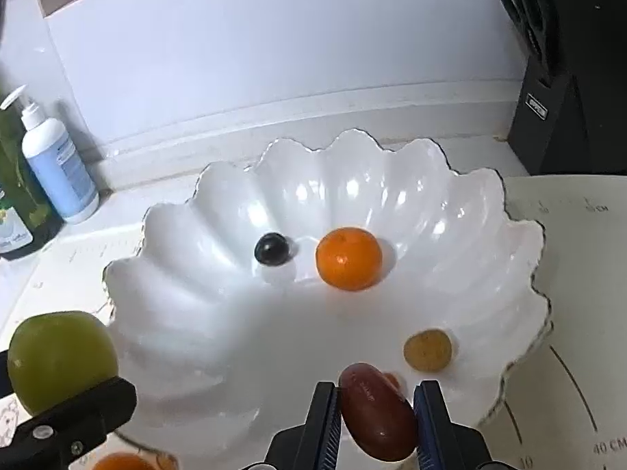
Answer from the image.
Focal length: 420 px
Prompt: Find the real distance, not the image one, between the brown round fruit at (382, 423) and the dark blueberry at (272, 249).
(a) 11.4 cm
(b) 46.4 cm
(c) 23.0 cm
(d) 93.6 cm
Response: c

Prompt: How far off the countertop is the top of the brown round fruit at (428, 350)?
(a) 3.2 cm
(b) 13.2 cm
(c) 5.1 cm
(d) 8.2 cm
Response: a

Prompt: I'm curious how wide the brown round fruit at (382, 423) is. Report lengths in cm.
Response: 1.7 cm

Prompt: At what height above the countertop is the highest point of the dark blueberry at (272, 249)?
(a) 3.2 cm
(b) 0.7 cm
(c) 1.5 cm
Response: a

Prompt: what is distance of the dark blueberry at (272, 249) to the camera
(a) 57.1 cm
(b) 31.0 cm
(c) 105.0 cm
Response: b

